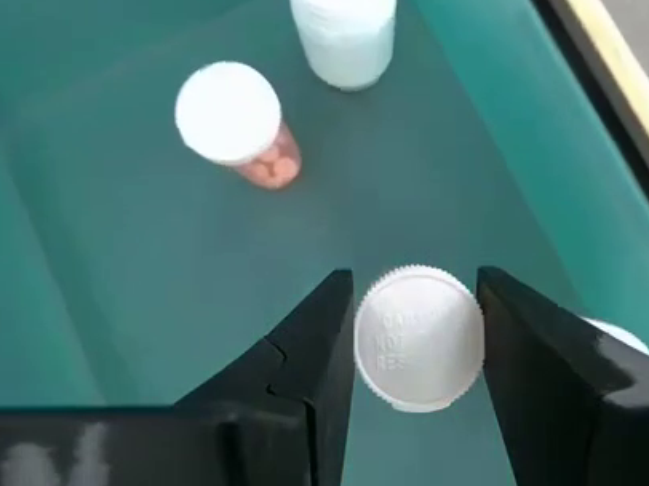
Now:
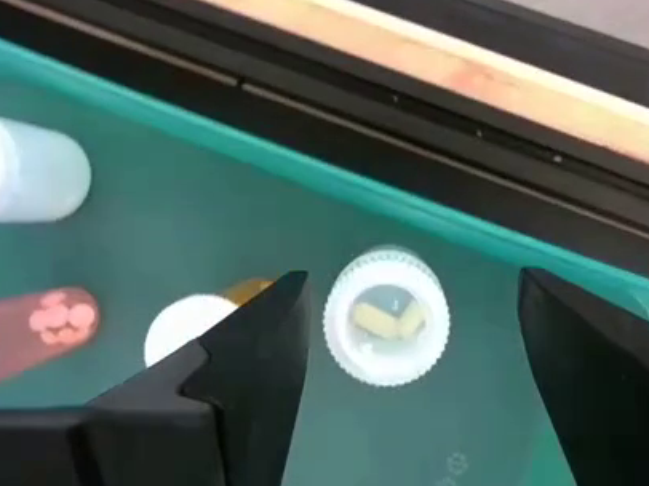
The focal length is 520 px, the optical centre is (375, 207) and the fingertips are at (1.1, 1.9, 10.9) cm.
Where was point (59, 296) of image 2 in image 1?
[283, 140]
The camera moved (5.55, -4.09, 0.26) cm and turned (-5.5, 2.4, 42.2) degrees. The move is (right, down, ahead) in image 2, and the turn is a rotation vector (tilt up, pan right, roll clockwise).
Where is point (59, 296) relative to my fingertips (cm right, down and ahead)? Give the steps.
Match in image 1: (283, 140)
Lens distortion: small
Corrected for the turn = (283, 140) rotated by (5.5, -2.4, -42.2) degrees = (222, 181)
Disparity in x = 222 - 59 = 163 px
Pixels from centre = 222 - 375 = -153 px
Depth = (focal length × move right - pixels from centre × move ahead) / disparity = (520 × 5.55 - (-153) × 0.26) / 163 = (2886 - (-39.78)) / 163 = 2925.78 / 163 = 17.9 cm
Right of the camera ≈ -11.0 cm
Down from the camera ≈ 3.1 cm
From the fingertips = (right, down, depth) - fingertips = (-11.0, 3.1, 17.9) - (1.1, 1.9, 10.9) = (-12.1, 1.2, 7.0) cm
Is that point where the fingertips would close? no
